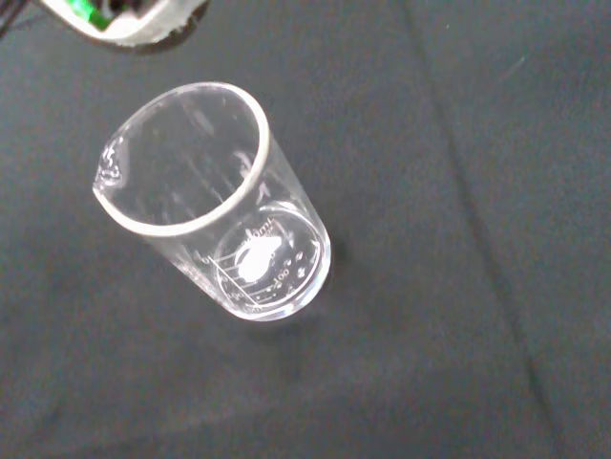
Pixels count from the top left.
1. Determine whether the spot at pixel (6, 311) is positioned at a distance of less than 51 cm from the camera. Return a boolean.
true
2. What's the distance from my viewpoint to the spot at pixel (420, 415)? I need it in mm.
240 mm
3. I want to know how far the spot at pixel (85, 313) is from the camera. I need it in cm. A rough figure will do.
32 cm
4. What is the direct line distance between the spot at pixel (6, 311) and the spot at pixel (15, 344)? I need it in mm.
25 mm
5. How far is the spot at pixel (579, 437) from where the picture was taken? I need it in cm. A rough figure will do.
22 cm
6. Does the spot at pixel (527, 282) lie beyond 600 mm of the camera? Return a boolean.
false
